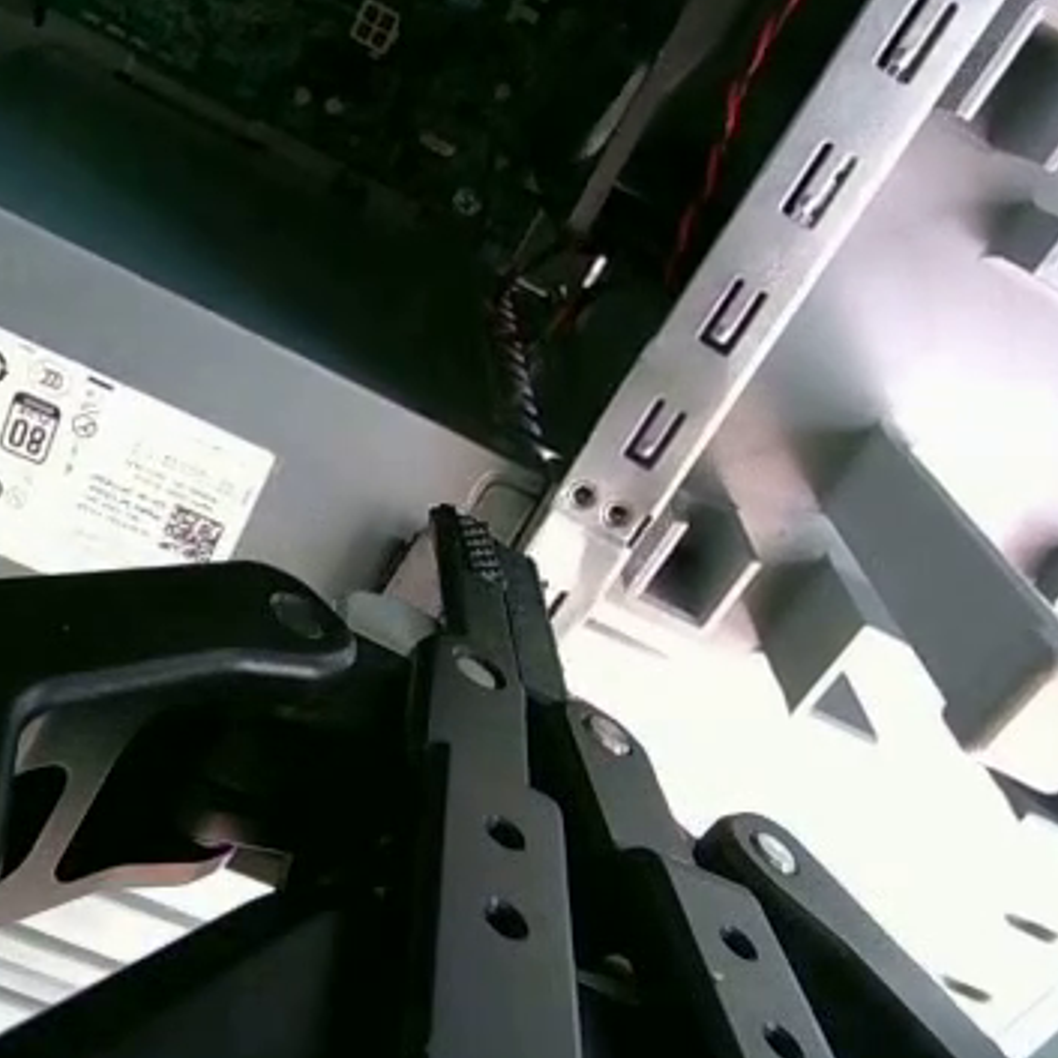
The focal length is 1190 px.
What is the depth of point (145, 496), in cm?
21.9
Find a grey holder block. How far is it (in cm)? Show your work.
Pixel: (1035, 702)
Edge pixels: (917, 654), (1011, 566)
Apparent size = √((1011 - 917)² + (654 - 566)²) = 129 px
Physical size ≈ 2.9 cm
Depth = focal length · physical size / apparent size = 1190 · 2.9 / 129 = 26.8 cm
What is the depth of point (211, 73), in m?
0.310
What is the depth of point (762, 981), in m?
0.091
